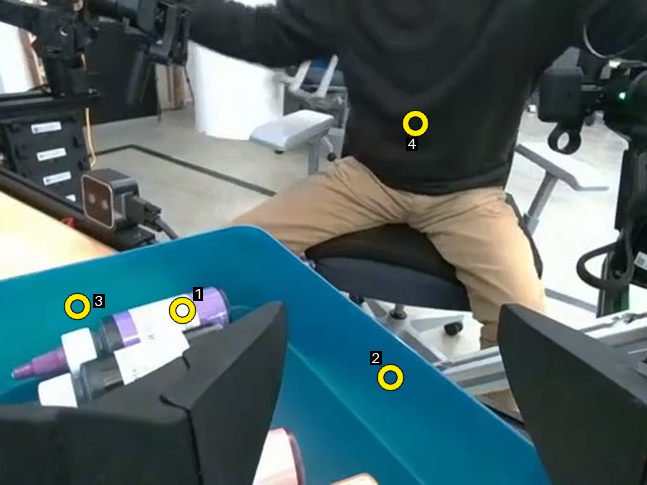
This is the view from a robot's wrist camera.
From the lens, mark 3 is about 0.276 m away.
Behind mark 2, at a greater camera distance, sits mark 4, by 0.407 m.
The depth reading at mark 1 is 0.285 m.
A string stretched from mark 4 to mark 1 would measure 0.495 m.
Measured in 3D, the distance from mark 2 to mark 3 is 0.195 m.
